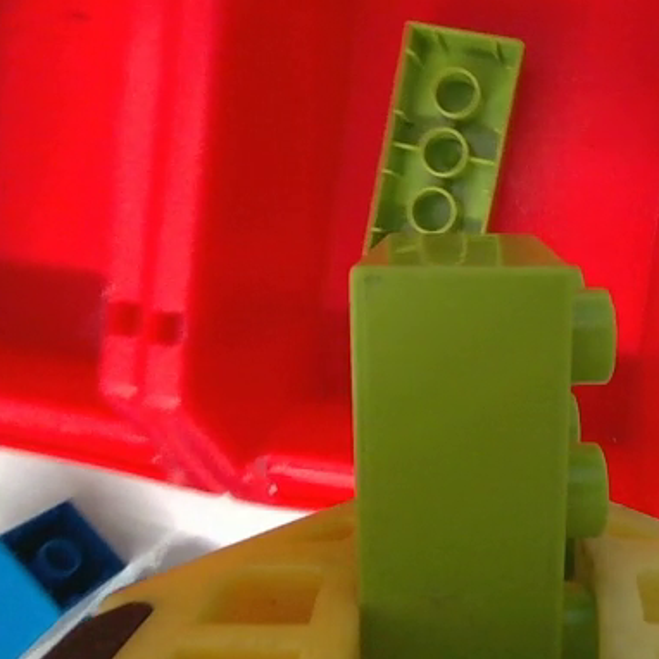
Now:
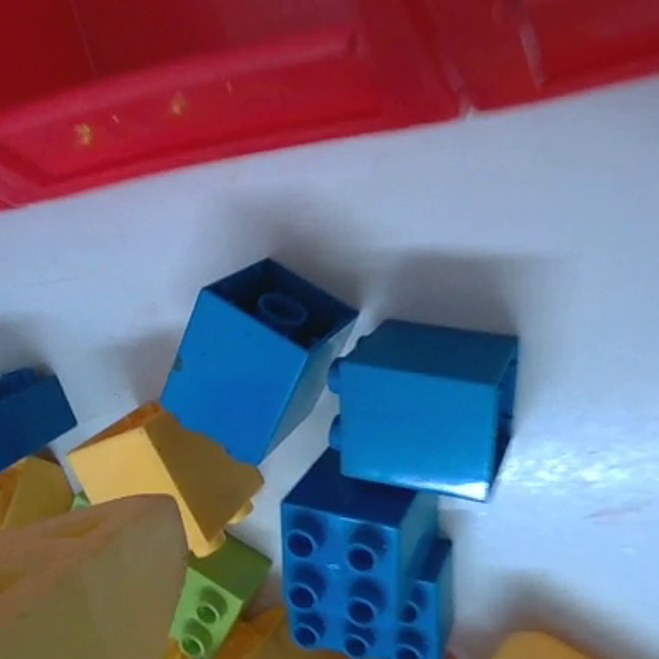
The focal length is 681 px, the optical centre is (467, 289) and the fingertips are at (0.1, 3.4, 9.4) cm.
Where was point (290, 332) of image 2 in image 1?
[56, 587]
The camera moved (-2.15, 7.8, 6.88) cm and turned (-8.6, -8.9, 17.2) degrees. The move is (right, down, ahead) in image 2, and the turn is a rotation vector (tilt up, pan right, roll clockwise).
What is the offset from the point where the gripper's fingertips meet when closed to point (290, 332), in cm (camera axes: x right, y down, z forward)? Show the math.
In image 1: (56, 587)
Lens distortion: small
Without the rotation = (56, 587) rotated by (8.6, 8.9, -17.2) degrees = (283, 537)
Parallax in y = 537 - 332 = 205 px
Pixels from centre = 537 - 289 = 248 px
Depth = (focal length * move down - pixels from centre * move ahead) / parallax = (681 * 7.8 - 248 * 6.88) / 205 = (5311.8 - 1706.24) / 205 = 3605.56 / 205 = 17.6 cm
Right of the camera = (x - centre x) * depth / focal length = (290 - 467) * 17.6 / 681 = -4.6 cm
Down from the camera = (y - centre y) * depth / focal length = (332 - 289) * 17.6 / 681 = 1.1 cm
From the fingertips = (right, down, depth) - fingertips = (-4.6, 1.1, 17.6) - (0.1, 3.4, 9.4) = (-4.7, -2.3, 8.2) cm
Would the fingertips close on that exact spot? no
